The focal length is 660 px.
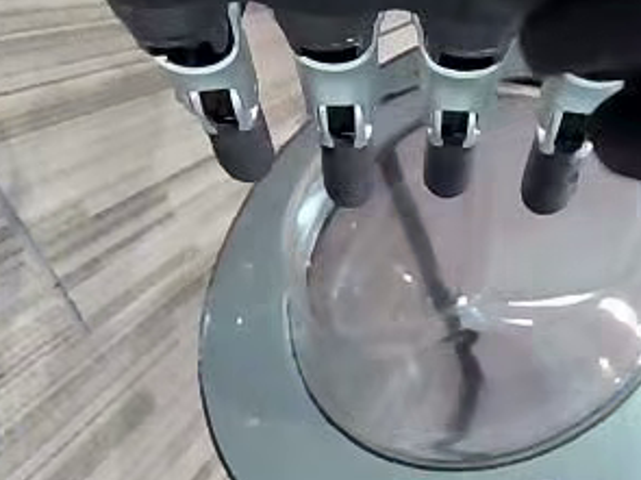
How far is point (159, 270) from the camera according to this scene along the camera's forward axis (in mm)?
817

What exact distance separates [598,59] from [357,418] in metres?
0.361

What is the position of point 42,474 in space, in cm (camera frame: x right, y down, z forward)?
(-22.8, 20.1, 62.2)

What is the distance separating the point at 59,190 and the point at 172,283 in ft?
0.527

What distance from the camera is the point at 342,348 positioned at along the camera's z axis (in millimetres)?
411

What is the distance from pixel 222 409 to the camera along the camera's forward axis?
45.3cm

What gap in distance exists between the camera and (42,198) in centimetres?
70.9

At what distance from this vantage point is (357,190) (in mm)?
195

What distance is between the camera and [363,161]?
18.3 cm

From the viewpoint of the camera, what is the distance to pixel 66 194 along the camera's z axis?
0.735m

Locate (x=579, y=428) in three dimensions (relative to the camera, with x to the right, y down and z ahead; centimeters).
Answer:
(13.4, 10.0, 32.0)

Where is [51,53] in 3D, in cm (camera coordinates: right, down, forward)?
(-26.4, -18.9, 77.0)

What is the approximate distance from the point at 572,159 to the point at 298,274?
0.300 metres

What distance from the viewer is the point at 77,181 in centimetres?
75.5

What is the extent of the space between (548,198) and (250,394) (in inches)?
11.99

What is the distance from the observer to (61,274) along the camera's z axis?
70.4 centimetres
